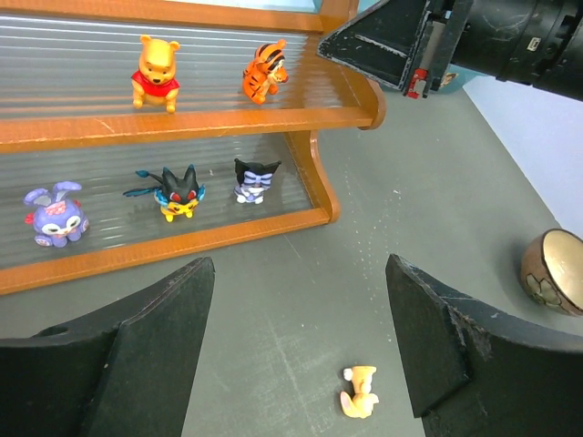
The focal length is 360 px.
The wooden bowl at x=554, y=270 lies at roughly 50.6 cm from the camera.
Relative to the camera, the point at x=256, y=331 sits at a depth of 37.0 cm.
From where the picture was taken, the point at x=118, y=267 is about 33.5 cm away.
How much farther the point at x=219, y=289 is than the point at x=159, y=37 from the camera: 7.4 cm.
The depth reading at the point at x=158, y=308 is 9.3 cm.
